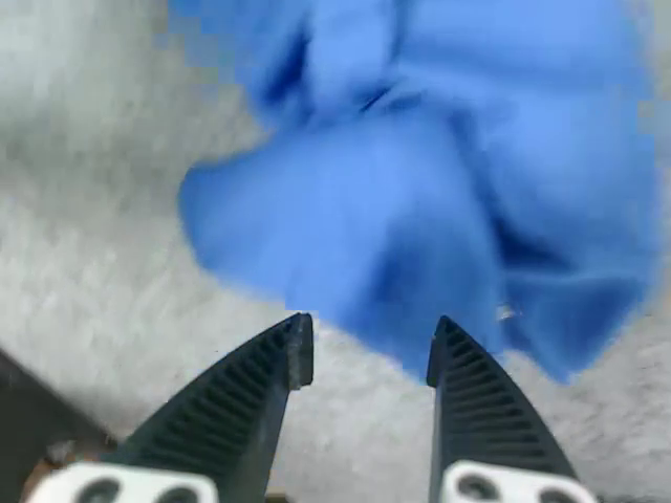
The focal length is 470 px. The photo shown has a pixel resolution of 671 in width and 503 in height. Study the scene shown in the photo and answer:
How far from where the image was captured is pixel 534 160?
0.595 ft

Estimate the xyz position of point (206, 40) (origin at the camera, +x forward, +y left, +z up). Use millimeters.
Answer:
(168, 44, 73)

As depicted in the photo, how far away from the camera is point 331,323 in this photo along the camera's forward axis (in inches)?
8.21

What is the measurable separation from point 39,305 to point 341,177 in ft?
0.52

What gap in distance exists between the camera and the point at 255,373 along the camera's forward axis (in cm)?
10.9

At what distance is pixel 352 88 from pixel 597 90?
0.09 m

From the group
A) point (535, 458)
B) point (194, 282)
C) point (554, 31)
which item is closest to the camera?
point (535, 458)

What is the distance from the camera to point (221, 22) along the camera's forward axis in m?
0.16

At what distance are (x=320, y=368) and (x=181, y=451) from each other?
0.16 meters

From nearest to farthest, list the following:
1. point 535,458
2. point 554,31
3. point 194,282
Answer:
1. point 535,458
2. point 554,31
3. point 194,282

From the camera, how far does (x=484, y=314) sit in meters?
0.20

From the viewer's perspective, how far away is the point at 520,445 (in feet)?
0.27

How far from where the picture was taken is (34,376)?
24.6cm

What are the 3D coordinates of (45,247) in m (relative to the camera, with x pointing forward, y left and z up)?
(0.211, 0.127, 0.000)

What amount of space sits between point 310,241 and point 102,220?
0.09m

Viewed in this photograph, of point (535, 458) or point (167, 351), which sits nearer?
point (535, 458)

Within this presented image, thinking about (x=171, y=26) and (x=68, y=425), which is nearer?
(x=171, y=26)

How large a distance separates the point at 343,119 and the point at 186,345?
0.14 metres

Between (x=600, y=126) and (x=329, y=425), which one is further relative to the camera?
(x=329, y=425)

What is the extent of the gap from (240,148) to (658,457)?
11.09 inches

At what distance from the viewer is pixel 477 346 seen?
11.4 cm

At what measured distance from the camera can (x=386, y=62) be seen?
6.36 inches

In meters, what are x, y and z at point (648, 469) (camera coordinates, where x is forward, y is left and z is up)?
(0.271, -0.182, -0.127)
